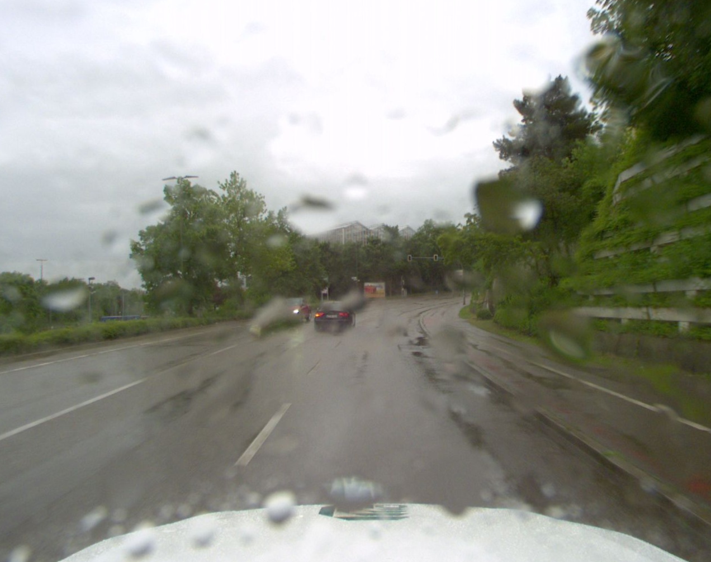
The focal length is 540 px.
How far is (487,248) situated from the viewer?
21.0m

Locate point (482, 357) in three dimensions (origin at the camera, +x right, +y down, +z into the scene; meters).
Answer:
(2.97, 1.78, 12.66)

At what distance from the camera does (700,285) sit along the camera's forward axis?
9.71 meters

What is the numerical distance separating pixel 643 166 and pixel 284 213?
1560 inches

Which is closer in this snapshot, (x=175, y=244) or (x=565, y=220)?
(x=565, y=220)

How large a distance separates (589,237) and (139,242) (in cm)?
2518

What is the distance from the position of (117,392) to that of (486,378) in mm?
6359

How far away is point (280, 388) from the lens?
8891 millimetres

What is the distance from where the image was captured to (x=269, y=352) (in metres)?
15.0

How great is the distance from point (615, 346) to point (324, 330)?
47.9 feet

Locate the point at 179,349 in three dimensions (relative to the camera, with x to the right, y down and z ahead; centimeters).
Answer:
(-529, 203, 1617)

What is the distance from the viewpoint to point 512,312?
76.3 ft

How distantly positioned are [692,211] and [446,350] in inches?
276

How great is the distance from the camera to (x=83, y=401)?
7949 mm

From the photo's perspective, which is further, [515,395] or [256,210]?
[256,210]

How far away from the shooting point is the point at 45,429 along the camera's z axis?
6316mm

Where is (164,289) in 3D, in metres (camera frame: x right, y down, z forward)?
(-10.95, 0.51, 30.99)

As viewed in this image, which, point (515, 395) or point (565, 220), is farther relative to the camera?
point (565, 220)

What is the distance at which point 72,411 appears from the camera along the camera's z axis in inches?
288

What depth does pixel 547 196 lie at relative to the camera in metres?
23.9

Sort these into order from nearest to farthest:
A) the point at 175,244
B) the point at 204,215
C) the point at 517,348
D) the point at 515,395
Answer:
1. the point at 515,395
2. the point at 517,348
3. the point at 204,215
4. the point at 175,244

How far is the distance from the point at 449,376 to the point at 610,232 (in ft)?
24.7

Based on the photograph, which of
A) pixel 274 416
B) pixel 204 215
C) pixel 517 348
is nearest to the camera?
pixel 274 416
